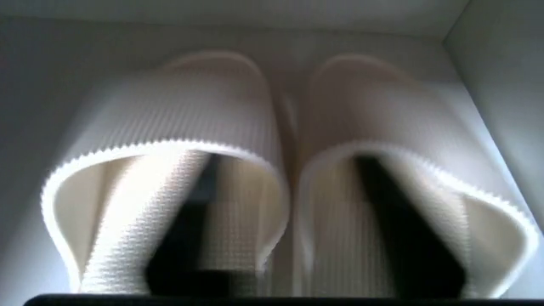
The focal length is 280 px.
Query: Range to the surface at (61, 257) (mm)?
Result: The surface at (61, 257) sits about 176 millimeters away.
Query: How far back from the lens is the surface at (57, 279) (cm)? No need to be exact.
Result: Maybe 17 centimeters.
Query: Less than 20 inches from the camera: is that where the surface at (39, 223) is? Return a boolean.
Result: True
